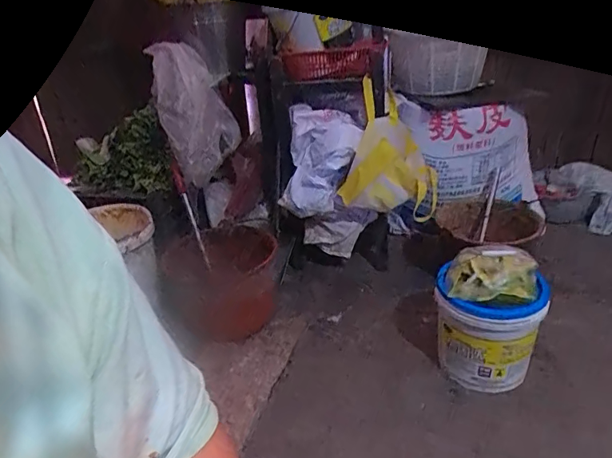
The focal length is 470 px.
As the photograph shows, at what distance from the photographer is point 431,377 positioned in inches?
46.25

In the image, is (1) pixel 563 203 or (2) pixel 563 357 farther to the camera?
(1) pixel 563 203

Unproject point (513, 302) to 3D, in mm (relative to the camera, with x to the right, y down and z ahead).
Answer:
(448, 158, 1006)

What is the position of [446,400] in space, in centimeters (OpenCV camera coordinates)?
(33.9, 41.4, 112.5)

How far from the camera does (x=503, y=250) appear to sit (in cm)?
103.7

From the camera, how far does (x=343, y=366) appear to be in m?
1.294

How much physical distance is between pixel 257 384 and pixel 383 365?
0.350 metres

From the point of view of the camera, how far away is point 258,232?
1425 millimetres

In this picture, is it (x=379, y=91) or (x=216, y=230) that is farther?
(x=216, y=230)

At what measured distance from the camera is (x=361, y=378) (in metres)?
1.249

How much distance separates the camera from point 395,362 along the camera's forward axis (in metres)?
1.283

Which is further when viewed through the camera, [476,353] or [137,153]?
[137,153]

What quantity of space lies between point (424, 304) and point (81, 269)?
1.279 m

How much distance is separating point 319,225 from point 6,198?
4.357ft

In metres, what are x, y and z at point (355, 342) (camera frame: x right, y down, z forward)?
(0.145, 0.331, 1.352)

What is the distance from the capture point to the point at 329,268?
1592 millimetres

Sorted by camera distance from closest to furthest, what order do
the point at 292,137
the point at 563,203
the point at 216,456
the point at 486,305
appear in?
1. the point at 216,456
2. the point at 486,305
3. the point at 292,137
4. the point at 563,203

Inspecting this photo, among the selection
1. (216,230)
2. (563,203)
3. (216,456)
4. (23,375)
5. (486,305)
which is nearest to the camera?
(23,375)

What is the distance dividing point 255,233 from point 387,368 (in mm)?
549

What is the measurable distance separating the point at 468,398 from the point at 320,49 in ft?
3.021

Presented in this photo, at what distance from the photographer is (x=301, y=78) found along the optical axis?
120.3 cm

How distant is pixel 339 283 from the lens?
62.46 inches

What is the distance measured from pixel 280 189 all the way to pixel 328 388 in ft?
1.980
